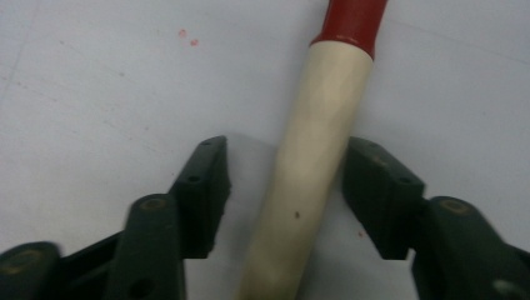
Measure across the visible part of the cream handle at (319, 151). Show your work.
Real size ~ 2.0 cm
Edges: (282, 140), (342, 159)
Apparent size = sqrt((342 - 282)**2 + (159 - 140)**2) = 63 px
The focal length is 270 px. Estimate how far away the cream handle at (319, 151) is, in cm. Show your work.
Distance from the camera = focal length * real size / apparent size = 270 * 2.0 / 63 = 8.6 cm
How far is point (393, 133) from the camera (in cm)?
11.2
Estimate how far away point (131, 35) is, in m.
0.112
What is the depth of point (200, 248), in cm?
7.0
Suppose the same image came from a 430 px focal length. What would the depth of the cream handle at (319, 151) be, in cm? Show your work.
Distance from the camera = focal length * real size / apparent size = 430 * 2.0 / 63 = 13.7 cm
